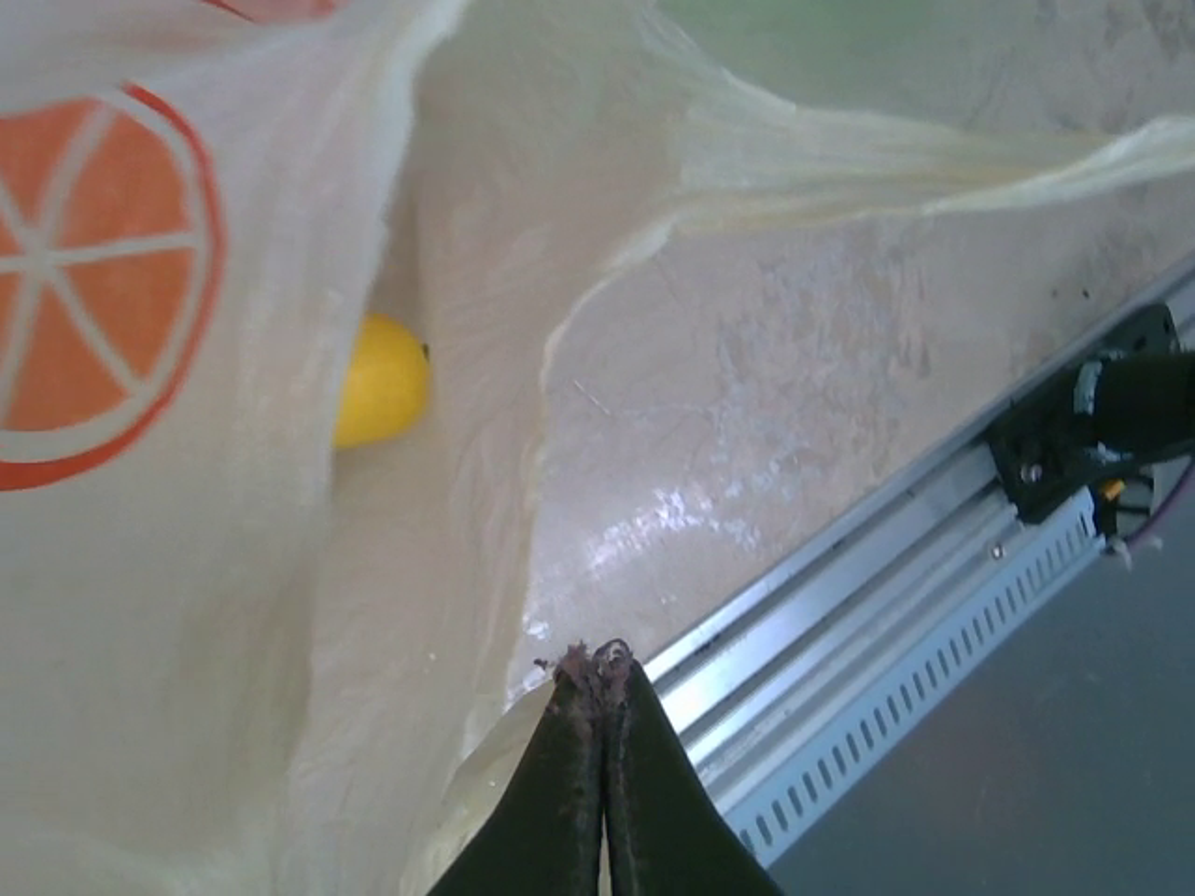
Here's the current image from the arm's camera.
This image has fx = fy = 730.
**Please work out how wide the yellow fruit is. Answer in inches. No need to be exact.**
The span of the yellow fruit from edge to edge is 1 inch.

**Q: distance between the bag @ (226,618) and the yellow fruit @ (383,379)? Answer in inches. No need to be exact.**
Measured point to point, the bag and the yellow fruit are 4 inches apart.

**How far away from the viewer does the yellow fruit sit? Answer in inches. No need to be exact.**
Looking through the camera, the yellow fruit is about 9 inches away.

